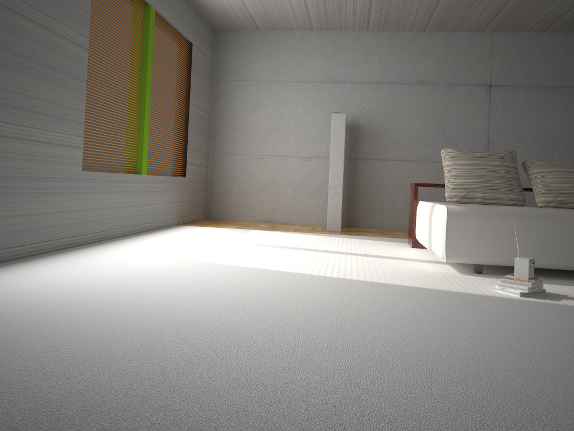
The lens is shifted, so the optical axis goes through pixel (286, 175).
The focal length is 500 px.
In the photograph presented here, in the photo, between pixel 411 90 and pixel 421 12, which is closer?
pixel 421 12

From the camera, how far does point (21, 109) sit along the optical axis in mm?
3531

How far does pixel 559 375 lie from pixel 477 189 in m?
3.49

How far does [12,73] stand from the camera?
3.43m

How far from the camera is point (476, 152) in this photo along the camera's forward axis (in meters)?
5.34

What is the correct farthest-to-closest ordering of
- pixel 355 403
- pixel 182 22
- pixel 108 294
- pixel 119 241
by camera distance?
1. pixel 182 22
2. pixel 119 241
3. pixel 108 294
4. pixel 355 403

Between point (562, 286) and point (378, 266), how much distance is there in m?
1.32

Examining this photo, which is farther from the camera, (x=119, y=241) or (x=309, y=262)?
(x=119, y=241)

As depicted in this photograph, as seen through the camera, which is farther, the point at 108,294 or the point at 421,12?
the point at 421,12

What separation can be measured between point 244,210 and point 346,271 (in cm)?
457

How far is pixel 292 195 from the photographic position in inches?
316

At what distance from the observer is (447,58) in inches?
306

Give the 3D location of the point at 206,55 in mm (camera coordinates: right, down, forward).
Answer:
(-1282, -1897, 7845)

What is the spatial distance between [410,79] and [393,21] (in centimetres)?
97

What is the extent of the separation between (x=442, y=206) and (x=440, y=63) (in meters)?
4.39

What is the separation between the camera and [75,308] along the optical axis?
233 centimetres

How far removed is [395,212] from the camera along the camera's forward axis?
782 centimetres

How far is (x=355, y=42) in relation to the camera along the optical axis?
313 inches

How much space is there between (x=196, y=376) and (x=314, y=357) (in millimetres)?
454

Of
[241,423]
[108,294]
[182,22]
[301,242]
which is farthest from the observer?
[182,22]

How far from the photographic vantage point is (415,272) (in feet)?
12.5

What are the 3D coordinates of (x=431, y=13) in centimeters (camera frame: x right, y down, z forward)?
(205, -230, 700)

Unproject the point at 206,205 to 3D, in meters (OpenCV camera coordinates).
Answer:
(-1.34, 0.48, 8.20)
